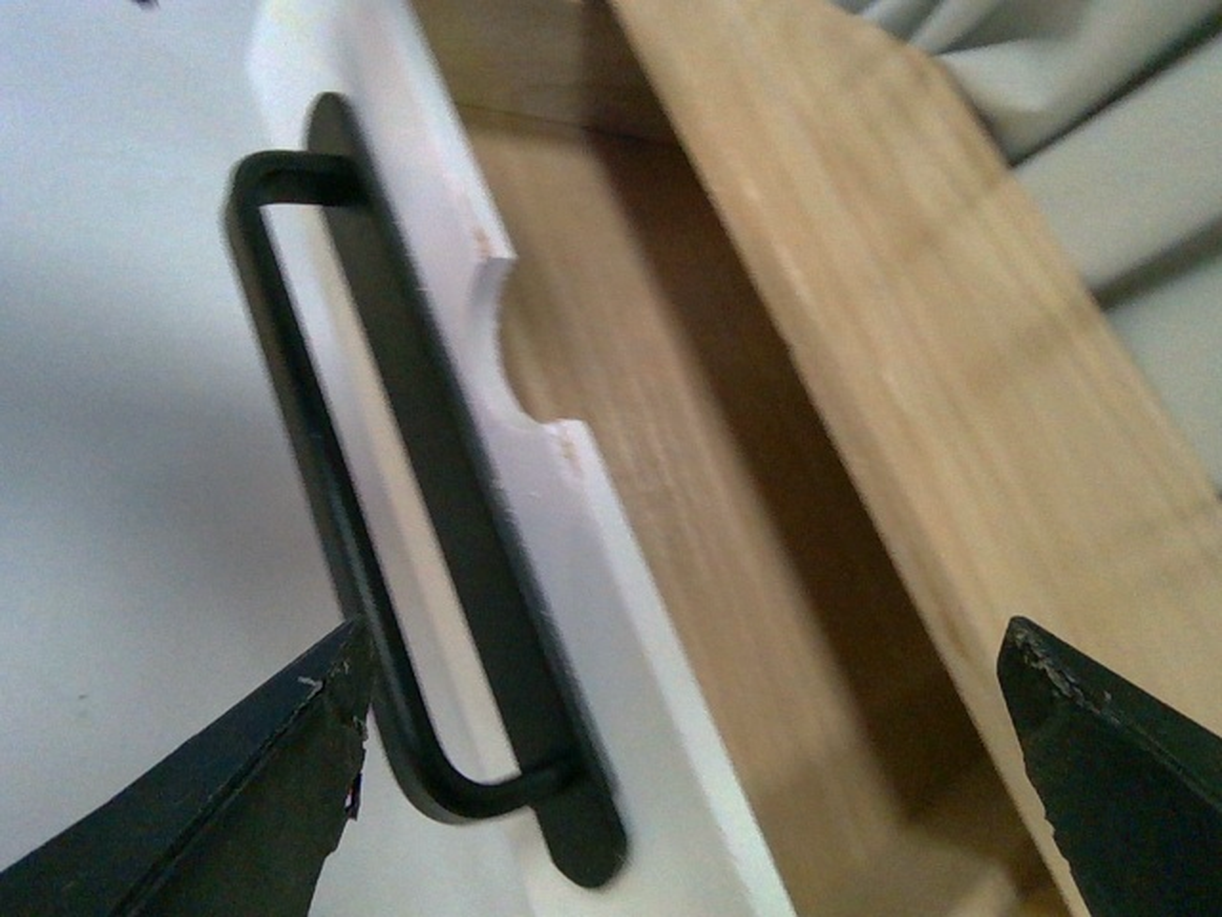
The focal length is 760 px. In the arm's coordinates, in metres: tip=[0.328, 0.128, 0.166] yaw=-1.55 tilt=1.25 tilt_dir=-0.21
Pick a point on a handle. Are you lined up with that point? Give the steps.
Handle: pixel (562, 784)
Where the gripper would land if lowered straight down: (454, 757)
Error right in the picture ≈ 0.023 m
Error up in the picture ≈ -0.001 m
Picture right, in the arm's axes = (cos(yaw), sin(yaw)) = (cos(-1.55), sin(-1.55)) = (0.021, -1.000)
Picture up, in the arm's axes = (-sin(yaw), cos(yaw)) = (1.000, 0.021)
Move = error right × picture right + error up × picture up = 0.023 × (0.021, -1.000) + (-0.001) × (1.000, 0.021) = (-0.001, -0.023) m
New position = tip + move = (0.328, 0.128) + (-0.001, -0.023) = (0.327, 0.105) m
Distance to move = √((-0.001)² + (-0.023)²) = 0.023 m
Lined up (within 0.02 m)? 0.023 ≥ 0.02, so no
